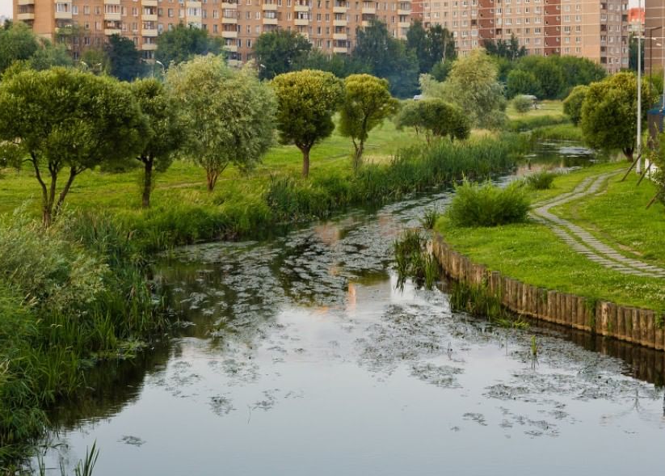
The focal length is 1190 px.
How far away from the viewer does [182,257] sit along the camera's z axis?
37.1 m

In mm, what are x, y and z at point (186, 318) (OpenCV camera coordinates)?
(-3481, 1924, 28293)

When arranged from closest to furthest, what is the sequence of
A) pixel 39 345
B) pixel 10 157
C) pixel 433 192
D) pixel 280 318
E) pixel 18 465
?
pixel 18 465
pixel 39 345
pixel 280 318
pixel 10 157
pixel 433 192

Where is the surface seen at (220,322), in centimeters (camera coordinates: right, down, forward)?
(-261, 199, 2786)

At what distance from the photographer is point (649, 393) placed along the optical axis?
71.2 feet

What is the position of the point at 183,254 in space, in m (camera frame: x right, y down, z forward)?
(-4.73, 0.51, 37.75)

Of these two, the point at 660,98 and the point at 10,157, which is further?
the point at 660,98

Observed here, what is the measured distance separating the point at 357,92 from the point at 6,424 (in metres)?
45.5

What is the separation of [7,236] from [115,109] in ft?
43.1

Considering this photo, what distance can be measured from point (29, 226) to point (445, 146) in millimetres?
41175

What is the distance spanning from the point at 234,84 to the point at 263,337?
21459 mm

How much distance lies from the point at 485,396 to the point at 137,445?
254 inches

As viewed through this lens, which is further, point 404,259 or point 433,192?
point 433,192

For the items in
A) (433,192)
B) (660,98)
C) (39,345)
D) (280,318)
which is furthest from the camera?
(660,98)

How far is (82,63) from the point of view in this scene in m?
54.3

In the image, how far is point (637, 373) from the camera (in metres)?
22.9

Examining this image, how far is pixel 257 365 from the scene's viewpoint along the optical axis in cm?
2414

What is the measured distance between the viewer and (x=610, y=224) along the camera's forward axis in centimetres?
3663

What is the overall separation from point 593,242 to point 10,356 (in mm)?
18338

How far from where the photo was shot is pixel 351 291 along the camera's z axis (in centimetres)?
3210

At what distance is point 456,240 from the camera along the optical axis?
119ft

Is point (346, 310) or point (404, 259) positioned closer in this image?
point (346, 310)

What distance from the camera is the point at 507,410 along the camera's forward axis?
68.7ft
